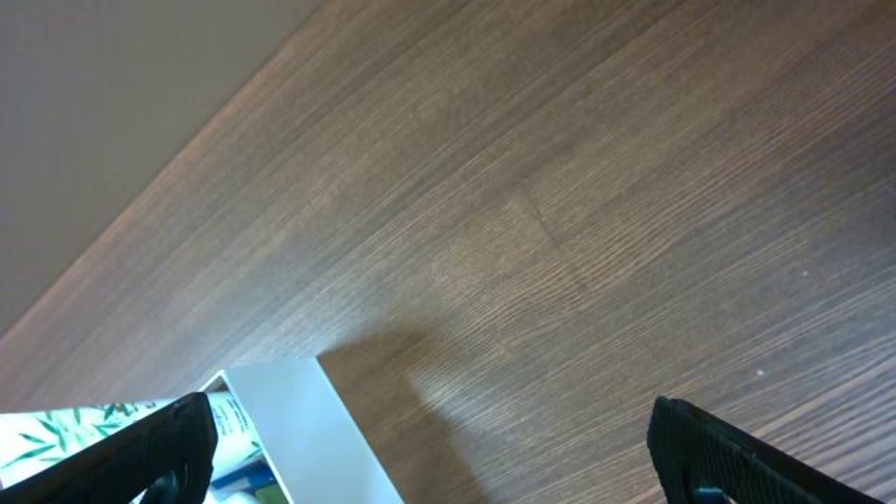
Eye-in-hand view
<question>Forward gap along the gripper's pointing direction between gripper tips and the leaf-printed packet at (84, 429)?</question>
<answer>0.103 m</answer>
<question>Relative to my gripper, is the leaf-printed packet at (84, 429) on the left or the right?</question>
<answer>left</answer>
